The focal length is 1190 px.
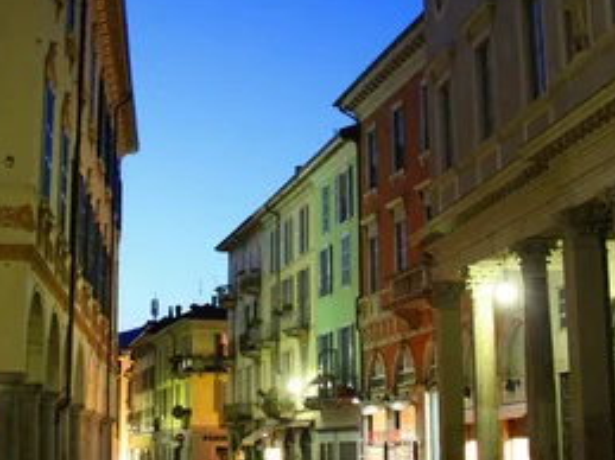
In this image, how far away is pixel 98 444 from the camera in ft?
125

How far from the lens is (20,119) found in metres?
17.7

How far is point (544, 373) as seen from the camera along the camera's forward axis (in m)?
23.6

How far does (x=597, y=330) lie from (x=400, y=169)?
66.1 ft

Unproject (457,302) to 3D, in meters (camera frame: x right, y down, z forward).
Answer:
(3.59, 1.72, 28.69)

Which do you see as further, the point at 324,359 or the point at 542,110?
the point at 324,359

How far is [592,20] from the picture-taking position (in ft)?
67.7

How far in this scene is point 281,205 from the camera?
58458 millimetres

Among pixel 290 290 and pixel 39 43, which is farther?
pixel 290 290

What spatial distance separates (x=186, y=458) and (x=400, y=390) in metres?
40.1

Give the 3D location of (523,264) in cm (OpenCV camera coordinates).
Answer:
(436, 68, 2408)

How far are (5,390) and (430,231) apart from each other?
14144mm

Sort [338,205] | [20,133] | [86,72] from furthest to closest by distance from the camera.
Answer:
[338,205]
[86,72]
[20,133]

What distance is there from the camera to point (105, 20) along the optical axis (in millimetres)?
30764

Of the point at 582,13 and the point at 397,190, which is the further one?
the point at 397,190

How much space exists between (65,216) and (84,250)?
489cm

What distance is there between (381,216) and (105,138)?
494 inches

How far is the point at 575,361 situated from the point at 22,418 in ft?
31.4

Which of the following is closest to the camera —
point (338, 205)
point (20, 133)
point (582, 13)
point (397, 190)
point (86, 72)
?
point (20, 133)

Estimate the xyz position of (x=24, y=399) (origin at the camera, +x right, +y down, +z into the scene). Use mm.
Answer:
(-4337, 2591, 18498)

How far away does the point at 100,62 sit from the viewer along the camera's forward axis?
1232 inches

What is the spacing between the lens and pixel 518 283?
29.2 metres

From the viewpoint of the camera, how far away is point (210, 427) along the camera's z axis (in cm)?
7691
